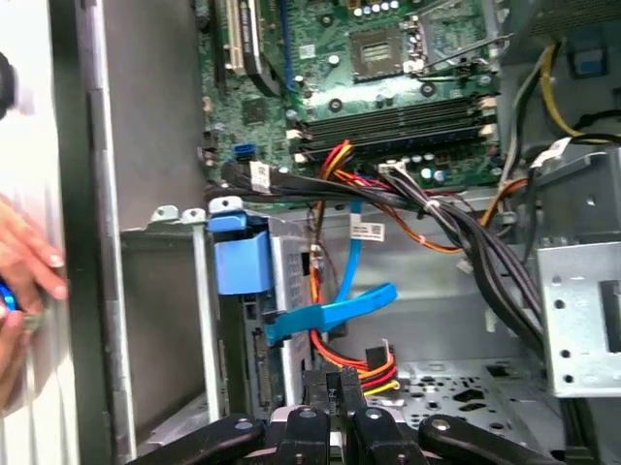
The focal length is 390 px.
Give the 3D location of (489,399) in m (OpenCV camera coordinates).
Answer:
(0.121, 0.110, 0.256)

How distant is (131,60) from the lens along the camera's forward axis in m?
0.253

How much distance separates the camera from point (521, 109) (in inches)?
11.38

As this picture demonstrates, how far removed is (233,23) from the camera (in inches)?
13.03

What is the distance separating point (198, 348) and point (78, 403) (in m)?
0.118

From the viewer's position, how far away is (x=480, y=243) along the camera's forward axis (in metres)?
0.217

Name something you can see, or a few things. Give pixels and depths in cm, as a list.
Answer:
- blue carrier (239, 260): 18.9 cm

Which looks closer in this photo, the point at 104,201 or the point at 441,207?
the point at 104,201

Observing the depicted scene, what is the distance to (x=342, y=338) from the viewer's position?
0.326 m

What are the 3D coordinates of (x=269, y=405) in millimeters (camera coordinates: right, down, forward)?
(-20, 84, 191)

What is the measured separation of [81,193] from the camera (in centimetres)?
18.9

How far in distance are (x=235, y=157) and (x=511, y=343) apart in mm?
276

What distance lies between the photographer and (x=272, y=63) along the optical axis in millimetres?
285

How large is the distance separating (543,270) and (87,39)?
242 mm

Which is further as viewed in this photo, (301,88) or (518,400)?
(301,88)

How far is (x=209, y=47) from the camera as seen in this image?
34.8 cm

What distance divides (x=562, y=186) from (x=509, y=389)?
5.64 inches

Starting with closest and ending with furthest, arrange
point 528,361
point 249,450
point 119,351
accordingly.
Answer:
point 249,450 < point 119,351 < point 528,361
